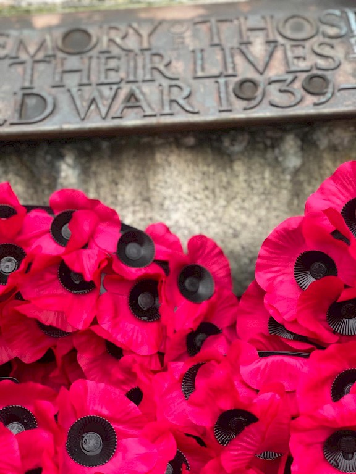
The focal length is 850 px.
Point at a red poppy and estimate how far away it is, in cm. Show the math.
Position in the image: (300, 261)
Edges: (259, 284), (339, 240)
Apparent span = sqrt((339 - 259)^2 + (284 - 240)^2) = 91 px
Real span: about 6.6 cm
Distance from the camera = focal length * real span / apparent span = 850 * 6.6 / 91 = 61.6 cm
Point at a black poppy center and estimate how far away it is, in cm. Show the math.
Position in the image: (91, 441)
Edges: (80, 464), (103, 418)
Apparent span = sqrt((103 - 80)^2 + (464 - 418)^2) = 51 px
Real span: about 3.4 cm
Distance from the camera = focal length * real span / apparent span = 850 * 3.4 / 51 = 56.7 cm
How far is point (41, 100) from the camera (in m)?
0.772
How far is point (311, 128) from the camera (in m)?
0.759
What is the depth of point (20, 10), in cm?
85.1
